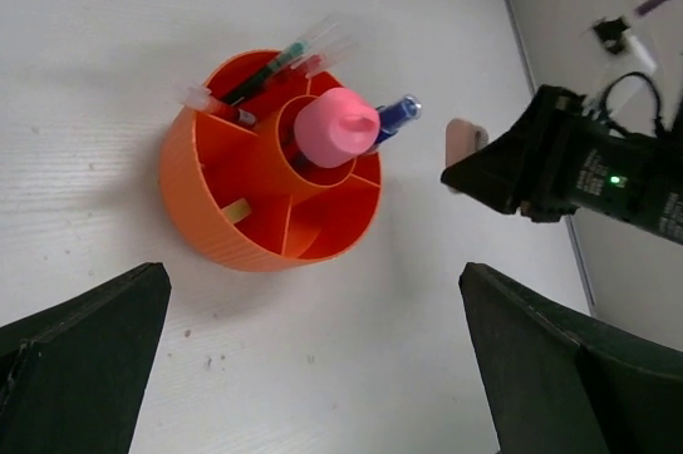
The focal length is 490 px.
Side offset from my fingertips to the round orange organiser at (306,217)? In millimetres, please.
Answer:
Left by 15 millimetres
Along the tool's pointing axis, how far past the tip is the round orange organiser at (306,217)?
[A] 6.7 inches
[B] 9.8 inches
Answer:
A
